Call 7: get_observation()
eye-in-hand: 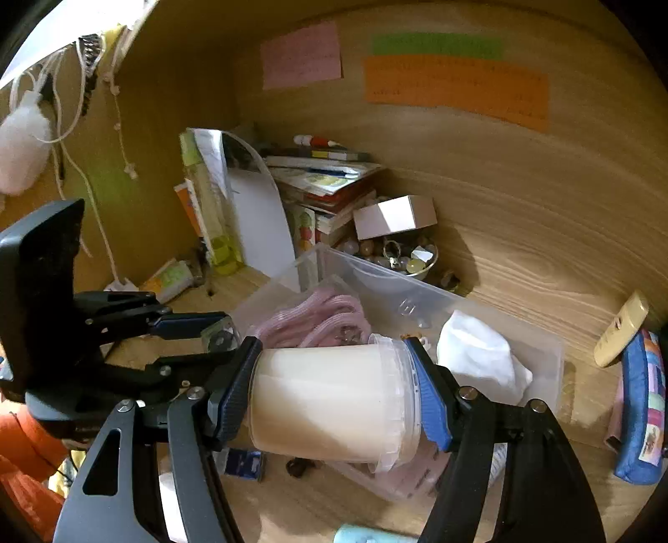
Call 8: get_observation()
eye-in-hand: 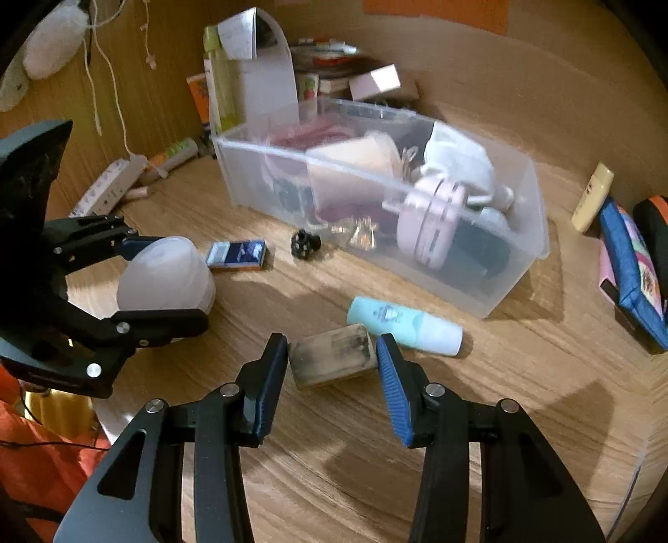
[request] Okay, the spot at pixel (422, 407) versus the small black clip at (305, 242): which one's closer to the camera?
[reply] the spot at pixel (422, 407)
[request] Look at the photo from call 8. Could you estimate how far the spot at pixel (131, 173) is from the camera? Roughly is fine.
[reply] approx. 26 cm
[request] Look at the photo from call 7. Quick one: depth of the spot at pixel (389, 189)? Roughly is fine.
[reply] approx. 31 cm
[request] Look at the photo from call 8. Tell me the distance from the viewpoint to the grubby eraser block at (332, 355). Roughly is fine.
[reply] approx. 11 cm
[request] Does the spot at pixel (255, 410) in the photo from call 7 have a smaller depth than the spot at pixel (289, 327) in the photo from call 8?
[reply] yes
